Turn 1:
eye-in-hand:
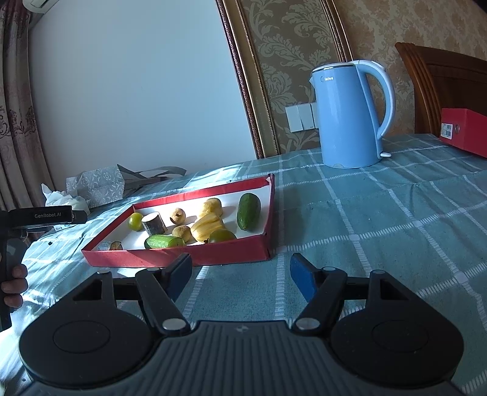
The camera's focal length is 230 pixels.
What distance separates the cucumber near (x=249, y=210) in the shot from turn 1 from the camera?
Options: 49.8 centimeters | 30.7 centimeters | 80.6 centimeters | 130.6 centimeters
30.7 centimeters
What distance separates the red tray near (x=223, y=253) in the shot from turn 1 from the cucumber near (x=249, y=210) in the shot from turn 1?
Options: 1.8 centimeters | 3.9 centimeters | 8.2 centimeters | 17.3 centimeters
8.2 centimeters
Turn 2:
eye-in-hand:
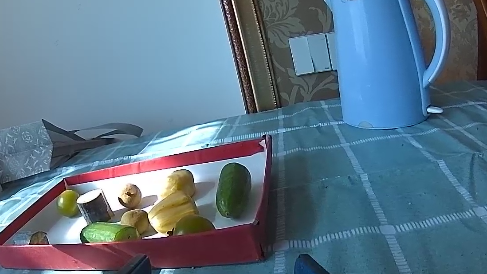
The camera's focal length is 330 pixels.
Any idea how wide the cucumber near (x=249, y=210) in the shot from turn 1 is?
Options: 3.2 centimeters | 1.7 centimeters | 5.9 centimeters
3.2 centimeters
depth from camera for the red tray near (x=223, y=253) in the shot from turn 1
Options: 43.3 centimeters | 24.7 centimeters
24.7 centimeters
